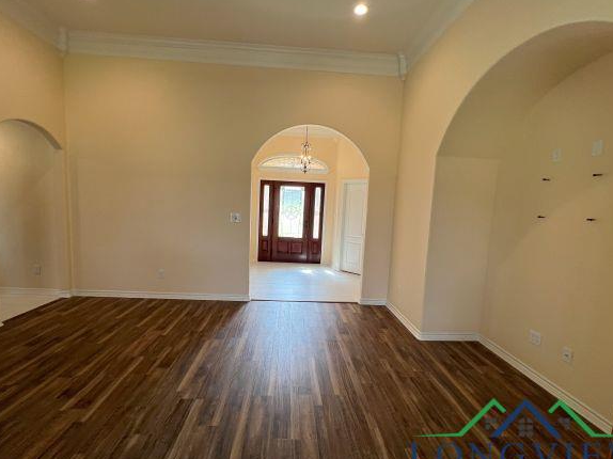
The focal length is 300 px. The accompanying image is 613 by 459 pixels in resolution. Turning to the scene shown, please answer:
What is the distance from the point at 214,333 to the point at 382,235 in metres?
2.72

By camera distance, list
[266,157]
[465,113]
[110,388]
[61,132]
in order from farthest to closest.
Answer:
[266,157], [61,132], [465,113], [110,388]

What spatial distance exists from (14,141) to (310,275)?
541 cm

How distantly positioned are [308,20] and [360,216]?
14.6ft

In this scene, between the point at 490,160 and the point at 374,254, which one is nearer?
the point at 490,160

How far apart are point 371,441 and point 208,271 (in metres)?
3.28

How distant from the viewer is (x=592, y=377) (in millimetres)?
2239

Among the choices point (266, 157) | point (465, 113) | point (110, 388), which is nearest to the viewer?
point (110, 388)

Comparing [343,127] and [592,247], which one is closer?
[592,247]

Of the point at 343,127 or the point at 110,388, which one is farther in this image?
the point at 343,127

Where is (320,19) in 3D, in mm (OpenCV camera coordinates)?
(160, -2394, 3470)

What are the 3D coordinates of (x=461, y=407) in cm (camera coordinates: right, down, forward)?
(118, 136, 229)

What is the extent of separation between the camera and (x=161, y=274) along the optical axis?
4442 millimetres

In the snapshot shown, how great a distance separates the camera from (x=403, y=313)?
4.00 metres

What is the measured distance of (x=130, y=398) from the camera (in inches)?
86.0

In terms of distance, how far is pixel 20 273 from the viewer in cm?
431

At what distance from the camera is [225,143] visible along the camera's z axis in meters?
4.32

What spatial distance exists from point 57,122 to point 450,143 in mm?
4992

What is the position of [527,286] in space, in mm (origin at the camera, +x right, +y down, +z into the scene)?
(2109, 550, 2910)

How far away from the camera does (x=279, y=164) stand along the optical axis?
811 centimetres

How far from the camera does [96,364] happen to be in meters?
2.61

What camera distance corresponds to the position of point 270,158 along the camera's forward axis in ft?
25.7

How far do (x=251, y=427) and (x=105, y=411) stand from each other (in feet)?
3.39
